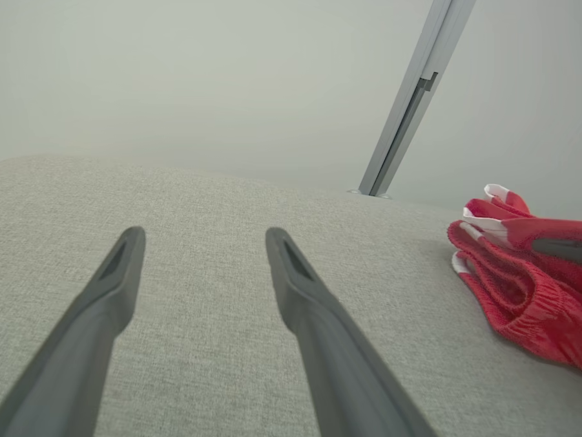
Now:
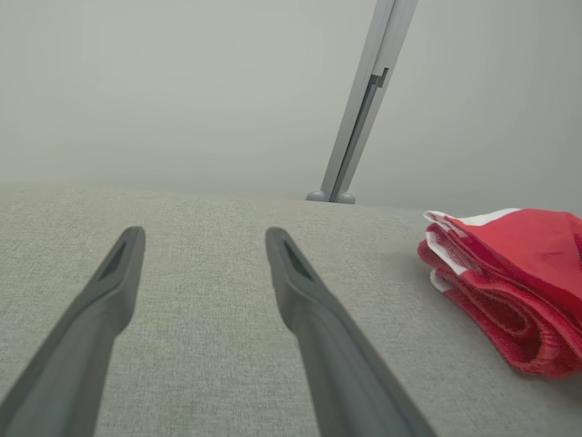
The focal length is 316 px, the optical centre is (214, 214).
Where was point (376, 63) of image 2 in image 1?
[426, 67]
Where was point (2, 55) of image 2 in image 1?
[71, 41]
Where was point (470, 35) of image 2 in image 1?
[525, 43]
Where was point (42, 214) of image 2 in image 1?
[110, 180]
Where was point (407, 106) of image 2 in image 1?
[454, 111]
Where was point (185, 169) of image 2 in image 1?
[227, 158]
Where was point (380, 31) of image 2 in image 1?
[432, 35]
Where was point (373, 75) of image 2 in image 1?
[421, 79]
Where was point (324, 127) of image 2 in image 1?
[368, 126]
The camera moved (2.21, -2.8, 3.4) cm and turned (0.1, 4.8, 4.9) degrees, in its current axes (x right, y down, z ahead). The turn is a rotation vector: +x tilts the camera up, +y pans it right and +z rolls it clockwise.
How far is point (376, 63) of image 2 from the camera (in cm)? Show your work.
Match in image 1: (426, 67)
Lens distortion: small
With the camera's turn undone = (426, 67) rotated by (-0.1, -4.8, -4.9) degrees = (377, 59)
Shift in y = 59 − 63 = -4 px, too small to triangulate
Depth ≈ 57.9 cm
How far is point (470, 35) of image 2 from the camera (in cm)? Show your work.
Match in image 1: (525, 43)
Lens distortion: too large to triangulate
Depth ≈ 54.2 cm
